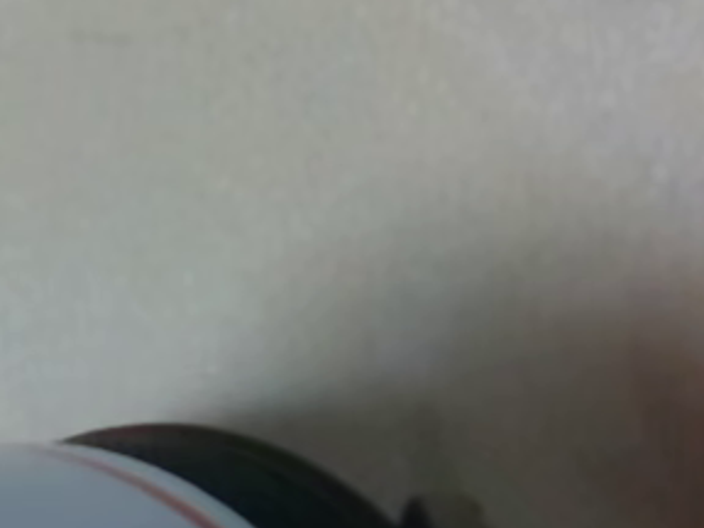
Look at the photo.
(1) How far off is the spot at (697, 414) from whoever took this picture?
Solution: 17.9 cm
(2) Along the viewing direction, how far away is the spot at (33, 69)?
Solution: 19.5 cm
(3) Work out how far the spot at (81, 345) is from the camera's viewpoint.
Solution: 19.3 cm
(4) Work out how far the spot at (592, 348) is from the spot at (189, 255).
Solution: 5.1 cm
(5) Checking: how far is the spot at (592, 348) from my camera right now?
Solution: 18.1 cm
